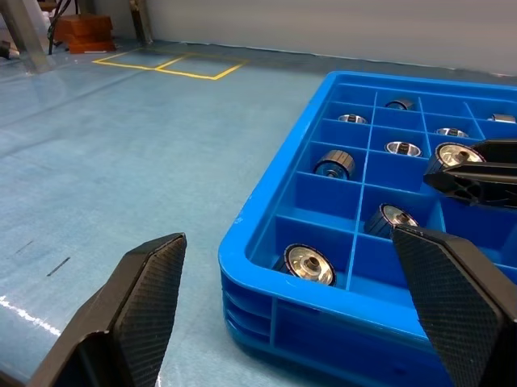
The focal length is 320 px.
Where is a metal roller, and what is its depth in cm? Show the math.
Location: (336, 164)
Opposite edges: (319, 160), (354, 168)
Size in pixels = √((354 − 319)² + (168 − 160)²) = 36 px
Physical size ≈ 2.9 cm
Depth = focal length × physical size / size in pixels = 320 × 2.9 / 36 = 25.8 cm
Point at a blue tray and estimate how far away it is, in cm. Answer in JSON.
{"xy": [354, 330], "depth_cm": 13.0}
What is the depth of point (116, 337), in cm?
6.1
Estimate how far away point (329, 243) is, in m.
0.199
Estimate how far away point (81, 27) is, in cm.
73.8
